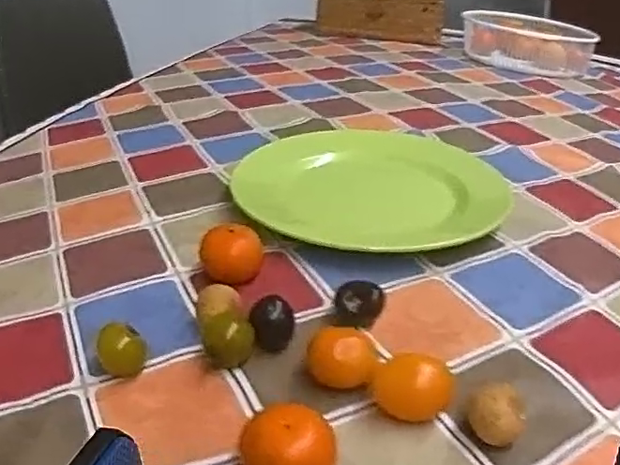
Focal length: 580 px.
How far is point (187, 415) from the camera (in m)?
0.257
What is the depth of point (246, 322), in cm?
28.9
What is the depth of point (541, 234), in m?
0.436
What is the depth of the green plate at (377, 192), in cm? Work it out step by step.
Actual size ≈ 21.6 cm
Edge pixels: (231, 182), (511, 200)
Size in pixels = √((511 - 231)² + (200 - 182)²) = 281 px
Depth = focal length · actual size / size in pixels = 580 · 21.6 / 281 = 44.6 cm
